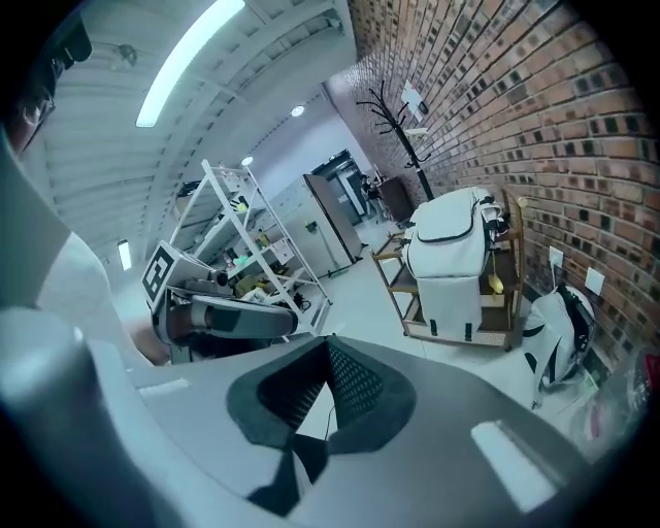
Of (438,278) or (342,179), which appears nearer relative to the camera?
(438,278)

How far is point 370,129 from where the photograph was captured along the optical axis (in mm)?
2641

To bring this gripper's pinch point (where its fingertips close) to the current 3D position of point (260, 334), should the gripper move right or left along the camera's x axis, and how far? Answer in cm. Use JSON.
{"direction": "left", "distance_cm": 5.3}

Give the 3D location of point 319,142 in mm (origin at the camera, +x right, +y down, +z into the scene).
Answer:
(-356, -4335, 4941)

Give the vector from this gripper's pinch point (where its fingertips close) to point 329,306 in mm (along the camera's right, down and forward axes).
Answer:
(15, 539, 1827)

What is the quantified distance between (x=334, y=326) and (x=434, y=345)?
948 mm

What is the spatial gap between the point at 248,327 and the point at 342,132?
6.475m

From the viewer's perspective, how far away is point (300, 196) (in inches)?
99.09

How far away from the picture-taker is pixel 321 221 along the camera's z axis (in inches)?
102.30

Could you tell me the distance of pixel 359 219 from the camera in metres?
5.620

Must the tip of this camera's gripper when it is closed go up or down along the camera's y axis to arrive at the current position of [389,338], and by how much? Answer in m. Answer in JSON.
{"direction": "down", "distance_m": 0.531}

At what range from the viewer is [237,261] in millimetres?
1291

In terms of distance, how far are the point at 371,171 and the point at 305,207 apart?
3.782 meters

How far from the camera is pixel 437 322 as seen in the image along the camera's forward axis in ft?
1.893

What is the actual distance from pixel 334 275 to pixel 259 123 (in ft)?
18.562

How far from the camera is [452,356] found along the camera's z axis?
26.20 inches

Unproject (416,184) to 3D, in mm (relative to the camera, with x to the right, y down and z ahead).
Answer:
(1348, -1180, 2085)

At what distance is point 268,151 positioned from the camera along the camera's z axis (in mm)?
5364

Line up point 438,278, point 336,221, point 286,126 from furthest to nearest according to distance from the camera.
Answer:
point 286,126 > point 336,221 > point 438,278

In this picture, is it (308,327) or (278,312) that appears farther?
(308,327)

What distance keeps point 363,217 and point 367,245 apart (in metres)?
2.519

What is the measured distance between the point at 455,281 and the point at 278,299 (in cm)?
130.1

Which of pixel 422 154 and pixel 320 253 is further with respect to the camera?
pixel 320 253

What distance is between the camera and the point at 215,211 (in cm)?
173.5

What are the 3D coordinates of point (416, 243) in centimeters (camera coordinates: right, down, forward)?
(35.8, -6.8, 59.0)

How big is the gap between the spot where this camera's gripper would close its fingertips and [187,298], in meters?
0.122

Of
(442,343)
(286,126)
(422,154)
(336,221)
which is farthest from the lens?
(286,126)
